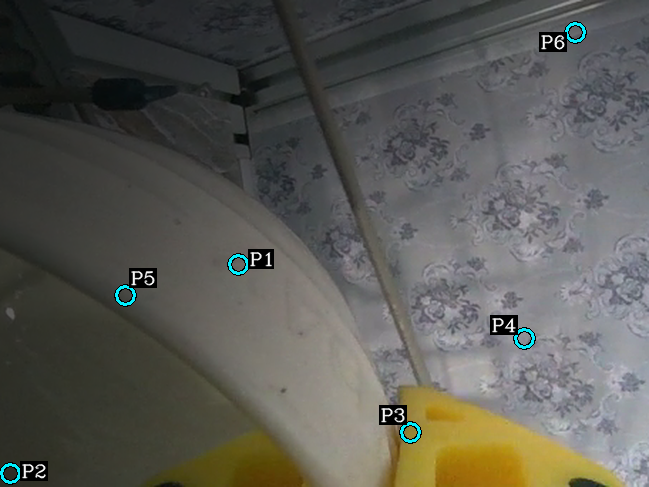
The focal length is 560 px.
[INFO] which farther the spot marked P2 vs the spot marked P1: spot marked P2
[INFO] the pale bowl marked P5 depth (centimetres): 5.2
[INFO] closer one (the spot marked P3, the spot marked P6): spot marked P3
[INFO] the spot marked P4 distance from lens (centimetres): 36.6
